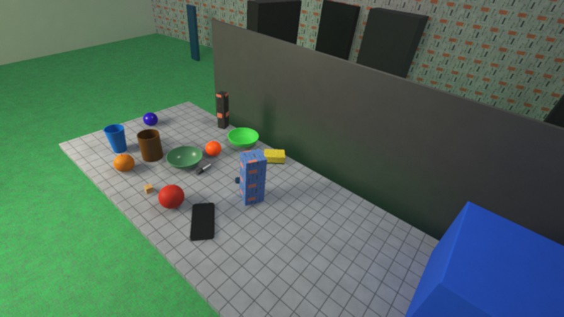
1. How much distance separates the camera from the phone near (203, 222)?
35.7 inches
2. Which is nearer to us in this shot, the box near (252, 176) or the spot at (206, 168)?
The box near (252, 176)
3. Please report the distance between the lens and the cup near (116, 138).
43.7 inches
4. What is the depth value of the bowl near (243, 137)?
52.8 inches
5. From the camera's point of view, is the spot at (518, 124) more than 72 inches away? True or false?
False
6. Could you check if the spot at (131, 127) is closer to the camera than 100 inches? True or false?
True
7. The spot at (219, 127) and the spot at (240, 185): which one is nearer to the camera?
The spot at (240, 185)
